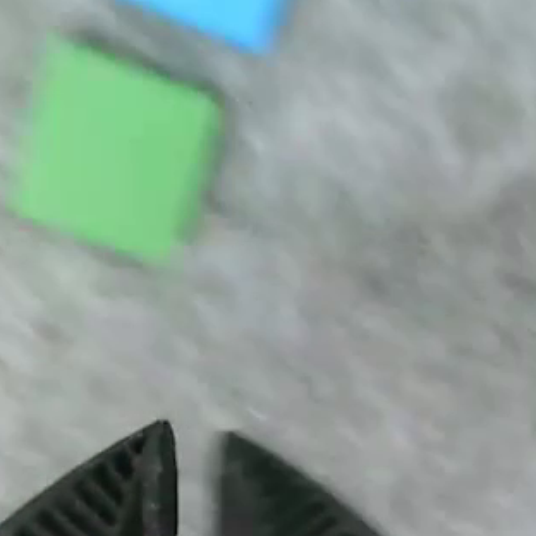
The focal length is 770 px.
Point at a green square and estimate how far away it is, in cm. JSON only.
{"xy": [119, 138], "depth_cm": 15.7}
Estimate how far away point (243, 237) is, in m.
0.172
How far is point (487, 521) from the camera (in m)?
0.200
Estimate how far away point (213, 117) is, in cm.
15.9
